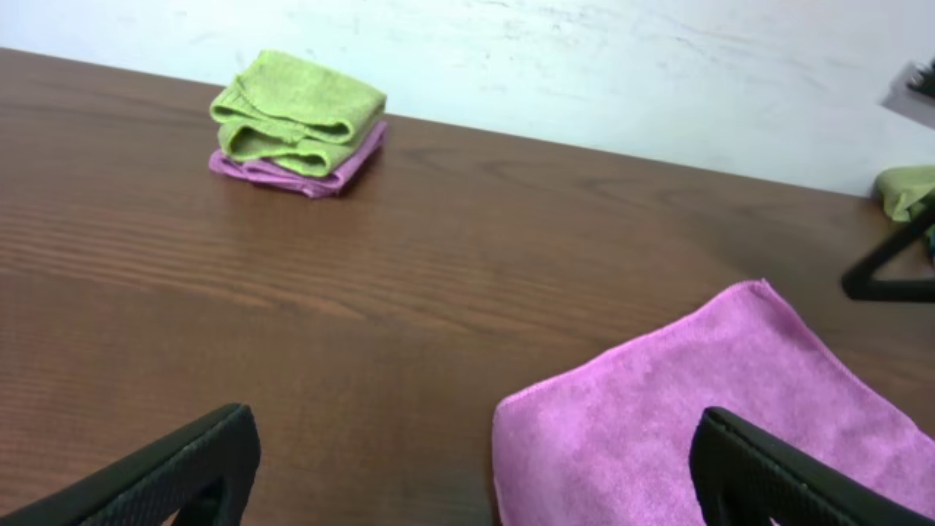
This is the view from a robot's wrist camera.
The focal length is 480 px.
Which way to the purple cloth near x=595, y=428 from the tool tip, left or right?
=> Right
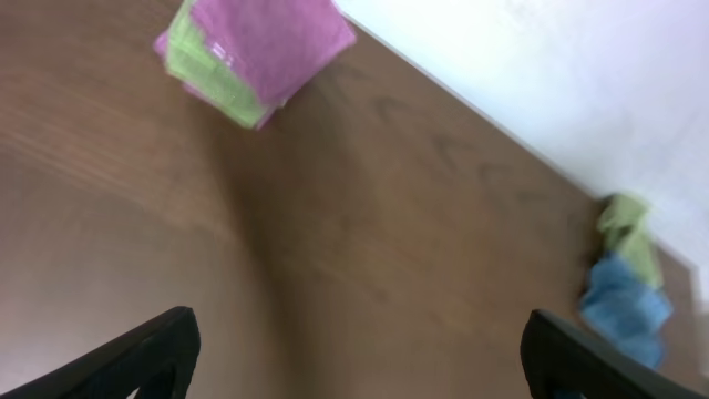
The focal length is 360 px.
Which way to the purple cloth near x=277, y=39 from the tool tip, left or right?
=> Left
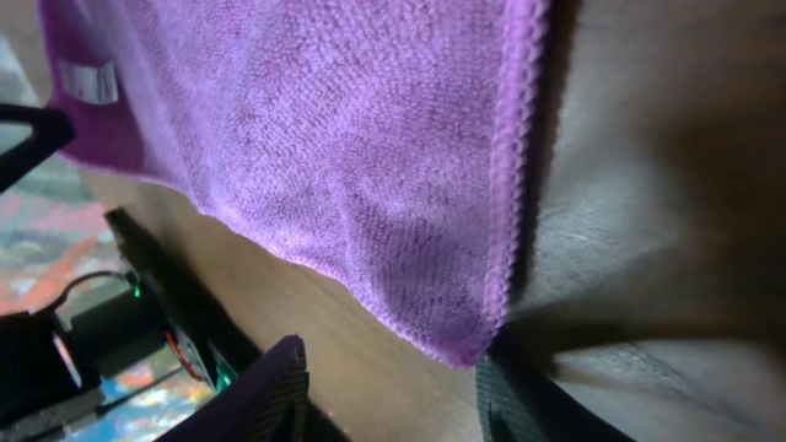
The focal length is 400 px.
Which way to the purple cloth near x=328, y=116 from the tool tip, left or right?
=> Left
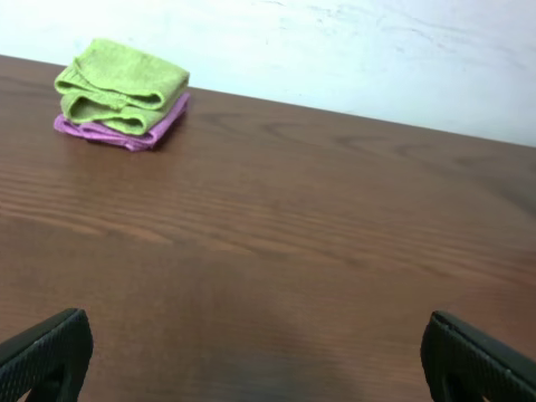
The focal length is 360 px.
Which way to the purple cloth near x=96, y=132 from the tool tip, left or right?
=> Left
